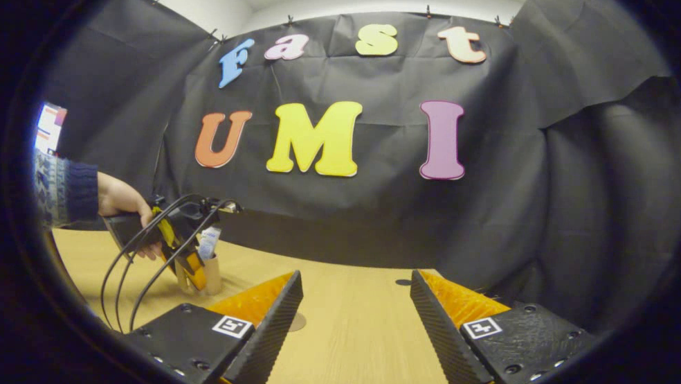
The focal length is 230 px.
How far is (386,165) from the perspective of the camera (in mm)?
722

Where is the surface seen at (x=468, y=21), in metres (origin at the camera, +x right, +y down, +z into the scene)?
(0.595, -0.916, 0.610)

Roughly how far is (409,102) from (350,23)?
0.650m

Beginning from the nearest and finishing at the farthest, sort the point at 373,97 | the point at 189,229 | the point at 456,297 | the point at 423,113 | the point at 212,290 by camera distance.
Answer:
the point at 456,297
the point at 189,229
the point at 212,290
the point at 423,113
the point at 373,97

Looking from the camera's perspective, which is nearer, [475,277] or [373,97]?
[475,277]

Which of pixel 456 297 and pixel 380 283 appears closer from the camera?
pixel 456 297

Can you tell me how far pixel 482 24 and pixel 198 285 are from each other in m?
1.486

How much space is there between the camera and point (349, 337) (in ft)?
1.072

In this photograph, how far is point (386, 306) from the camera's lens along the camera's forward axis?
0.461 meters

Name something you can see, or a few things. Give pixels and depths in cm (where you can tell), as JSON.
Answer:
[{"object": "coaster", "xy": [297, 319]}, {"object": "cup", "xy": [213, 276], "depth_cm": 40.4}]

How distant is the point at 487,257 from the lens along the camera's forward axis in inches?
24.53

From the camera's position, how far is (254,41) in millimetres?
976

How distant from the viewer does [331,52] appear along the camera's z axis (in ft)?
2.780

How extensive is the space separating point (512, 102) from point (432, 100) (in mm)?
327

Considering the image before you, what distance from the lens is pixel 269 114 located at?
88.5 cm

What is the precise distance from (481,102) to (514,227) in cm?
52.4

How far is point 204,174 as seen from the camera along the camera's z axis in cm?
90.5

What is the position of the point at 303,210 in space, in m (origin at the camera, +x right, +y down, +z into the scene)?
(-0.134, 0.076, 0.795)
